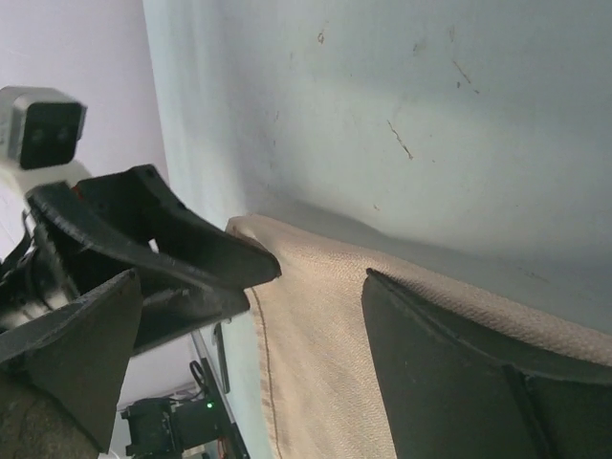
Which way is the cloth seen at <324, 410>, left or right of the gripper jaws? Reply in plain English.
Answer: Relative to the end effector, the cloth seen at <324, 410> falls on the right.
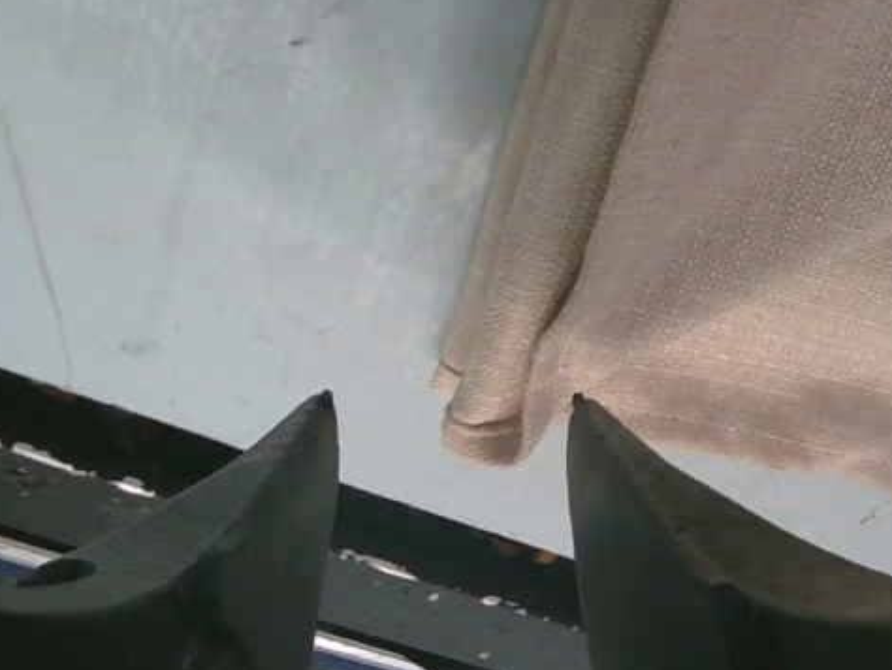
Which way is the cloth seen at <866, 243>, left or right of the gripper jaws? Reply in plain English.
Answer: Relative to the end effector, the cloth seen at <866, 243> falls on the right.
